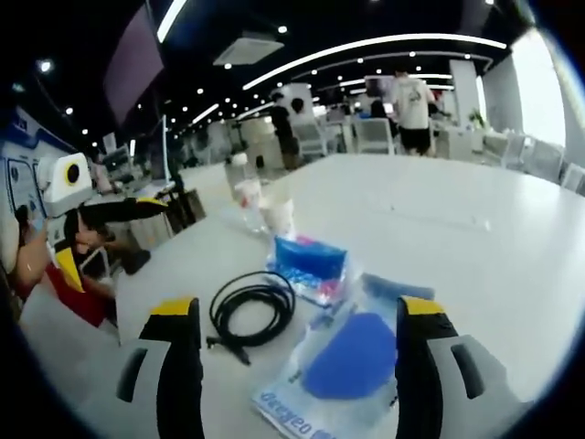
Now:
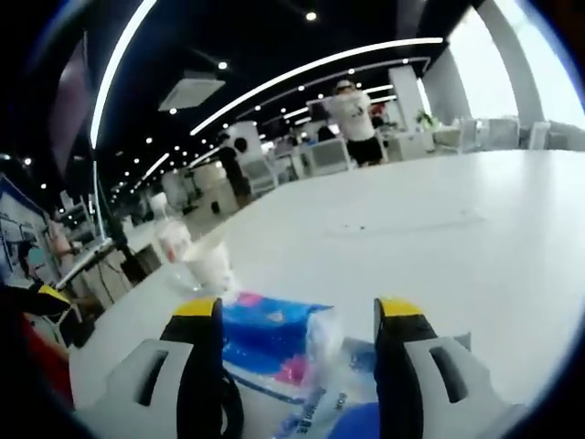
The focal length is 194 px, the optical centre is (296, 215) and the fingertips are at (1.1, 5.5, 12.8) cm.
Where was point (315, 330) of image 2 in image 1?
[347, 264]
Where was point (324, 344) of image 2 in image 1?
[350, 273]
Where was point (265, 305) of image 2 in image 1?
[315, 243]
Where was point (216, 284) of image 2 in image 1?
[280, 228]
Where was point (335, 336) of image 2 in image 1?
[358, 270]
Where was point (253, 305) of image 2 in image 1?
[307, 243]
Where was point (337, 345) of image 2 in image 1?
[358, 275]
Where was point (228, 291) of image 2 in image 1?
[289, 233]
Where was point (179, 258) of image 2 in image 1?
[253, 205]
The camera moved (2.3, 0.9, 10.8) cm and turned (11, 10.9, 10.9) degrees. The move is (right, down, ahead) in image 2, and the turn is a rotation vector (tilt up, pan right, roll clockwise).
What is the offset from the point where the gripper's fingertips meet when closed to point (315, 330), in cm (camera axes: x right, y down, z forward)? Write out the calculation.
In image 1: (347, 264)
Lens distortion: too large to triangulate
Depth ≈ 14.6 cm
Right of the camera ≈ 1.6 cm
Down from the camera ≈ 9.9 cm
From the fingertips = (right, down, depth) − fingertips = (1.6, 9.9, 14.6) − (1.1, 5.5, 12.8) = (0.5, 4.4, 1.8) cm
Between the fingers? no
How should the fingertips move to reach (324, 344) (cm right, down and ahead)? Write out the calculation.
In image 1: (350, 273)
Lens distortion: too large to triangulate
Depth ≈ 13.5 cm
Right of the camera ≈ 2.3 cm
Down from the camera ≈ 10.7 cm
From the fingertips = (right, down, depth) − fingertips = (2.3, 10.7, 13.5) − (1.1, 5.5, 12.8) = (1.2, 5.2, 0.7) cm
Between the fingers? no
